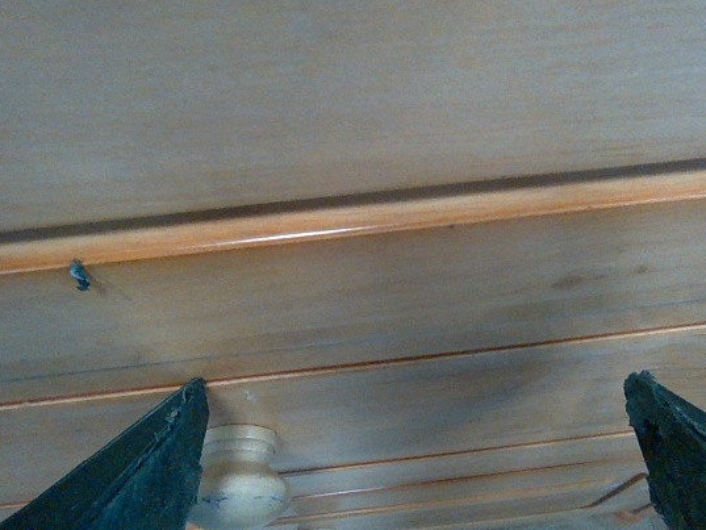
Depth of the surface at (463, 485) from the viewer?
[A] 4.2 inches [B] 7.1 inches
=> B
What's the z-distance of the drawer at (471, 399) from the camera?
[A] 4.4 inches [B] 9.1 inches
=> A
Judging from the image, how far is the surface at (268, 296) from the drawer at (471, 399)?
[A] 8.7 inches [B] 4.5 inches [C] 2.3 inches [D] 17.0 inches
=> C
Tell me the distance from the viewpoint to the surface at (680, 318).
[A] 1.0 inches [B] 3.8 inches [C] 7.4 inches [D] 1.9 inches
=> B
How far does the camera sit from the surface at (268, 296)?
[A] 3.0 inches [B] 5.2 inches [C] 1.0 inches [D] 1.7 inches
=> A
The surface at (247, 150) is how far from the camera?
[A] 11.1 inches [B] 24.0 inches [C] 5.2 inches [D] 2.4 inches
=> D
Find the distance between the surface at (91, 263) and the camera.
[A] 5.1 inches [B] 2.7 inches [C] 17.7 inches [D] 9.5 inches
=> B
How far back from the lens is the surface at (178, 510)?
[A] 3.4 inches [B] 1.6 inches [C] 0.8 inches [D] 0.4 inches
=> A
